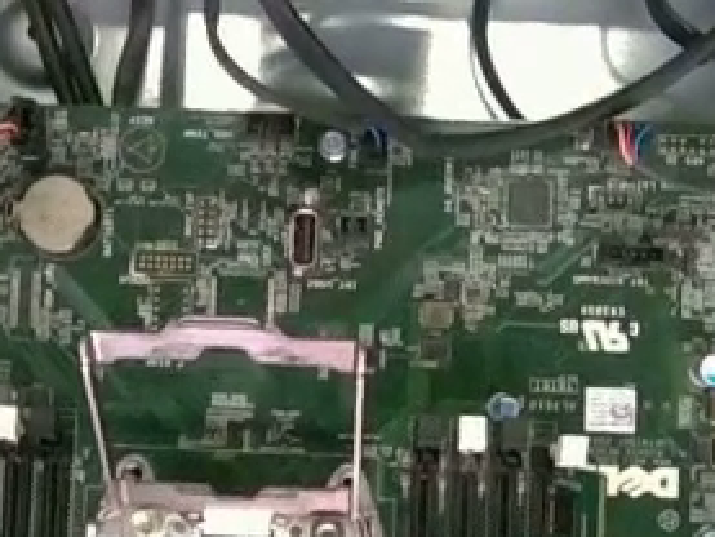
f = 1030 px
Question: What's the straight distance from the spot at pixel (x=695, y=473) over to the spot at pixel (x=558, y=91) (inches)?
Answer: approx 4.3 in

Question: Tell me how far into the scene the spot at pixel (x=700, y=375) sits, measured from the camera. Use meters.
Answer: Around 0.263 m.

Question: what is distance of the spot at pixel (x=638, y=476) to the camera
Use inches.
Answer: Roughly 10.3 in.

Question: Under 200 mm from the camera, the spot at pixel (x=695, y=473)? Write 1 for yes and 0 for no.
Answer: 0

